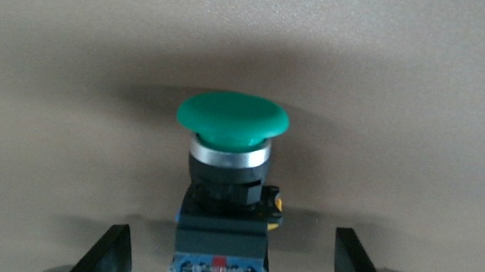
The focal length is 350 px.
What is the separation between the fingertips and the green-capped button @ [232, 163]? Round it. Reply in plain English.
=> Looks like 6 cm.
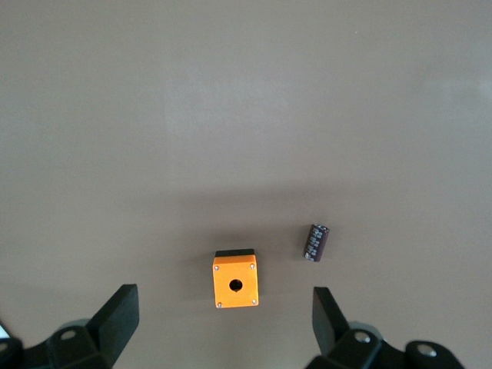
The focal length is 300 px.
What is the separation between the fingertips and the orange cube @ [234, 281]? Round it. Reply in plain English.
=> Looks like 37 cm.
